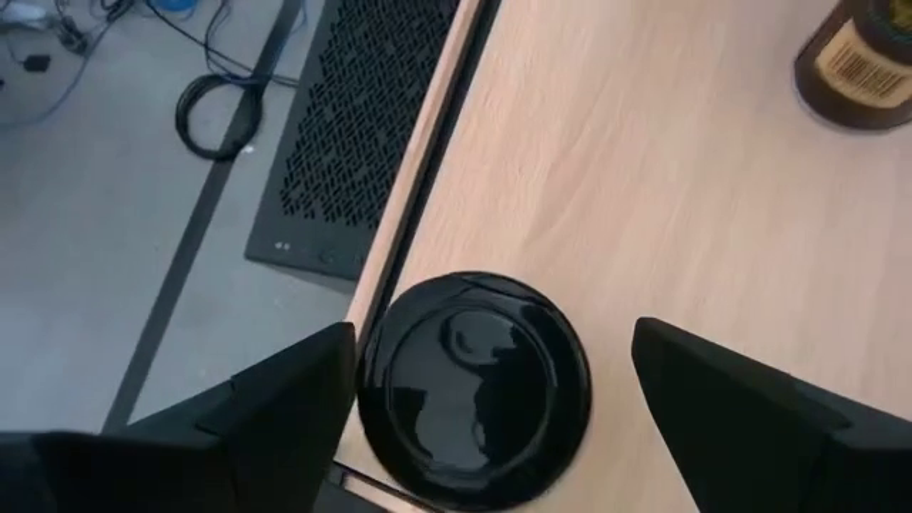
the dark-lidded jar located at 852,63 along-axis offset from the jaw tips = 7.1 cm.
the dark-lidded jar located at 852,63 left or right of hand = Right.
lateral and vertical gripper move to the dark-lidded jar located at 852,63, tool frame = 12.2 cm to the right, 6.5 cm up.
